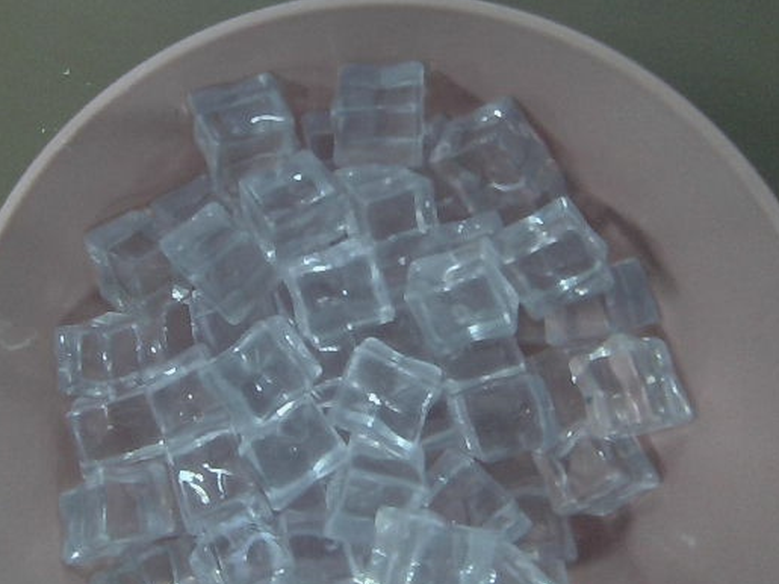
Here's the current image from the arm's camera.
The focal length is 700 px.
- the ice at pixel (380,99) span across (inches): 1.0
